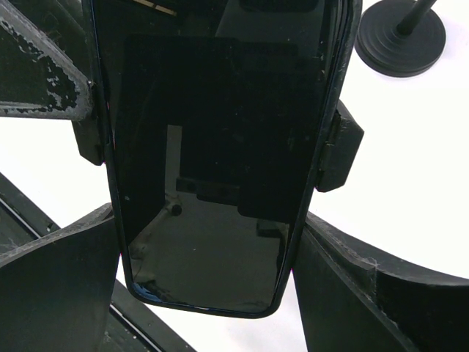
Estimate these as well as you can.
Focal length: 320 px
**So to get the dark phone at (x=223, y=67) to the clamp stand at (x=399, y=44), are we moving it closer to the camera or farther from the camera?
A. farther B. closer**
A

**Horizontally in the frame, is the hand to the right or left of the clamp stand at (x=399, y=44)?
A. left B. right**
A

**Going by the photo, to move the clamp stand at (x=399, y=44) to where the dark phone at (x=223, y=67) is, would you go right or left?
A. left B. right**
A

